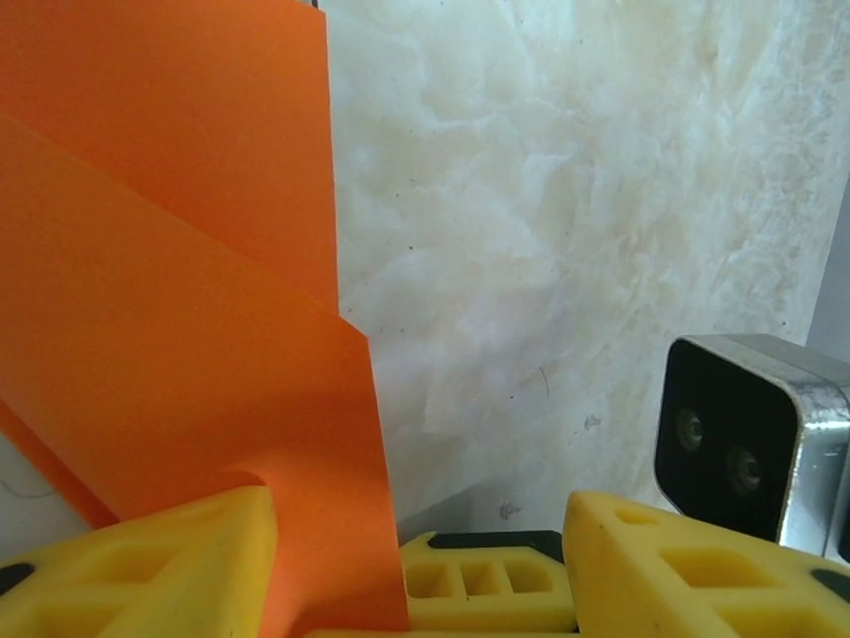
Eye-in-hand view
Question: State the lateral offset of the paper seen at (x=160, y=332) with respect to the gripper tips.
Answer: 3.9 cm left

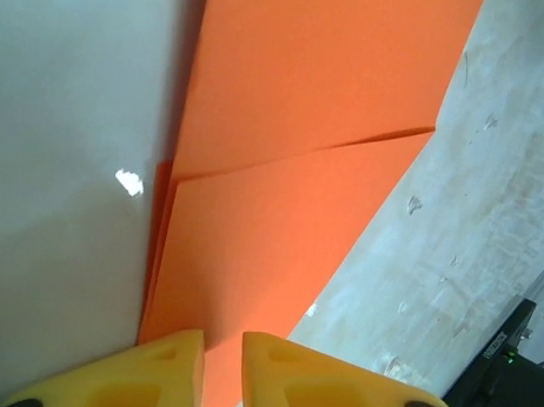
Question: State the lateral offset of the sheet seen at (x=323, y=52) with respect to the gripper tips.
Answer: 1.8 cm right

